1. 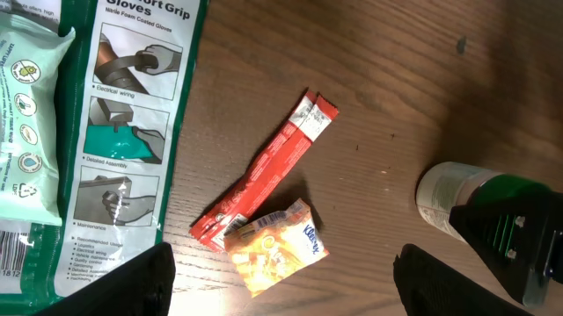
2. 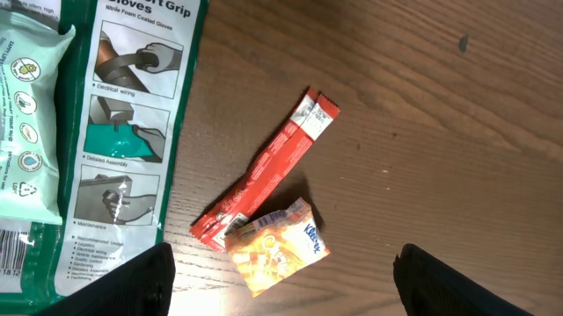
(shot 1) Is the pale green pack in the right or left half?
left

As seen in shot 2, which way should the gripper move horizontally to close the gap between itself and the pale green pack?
left

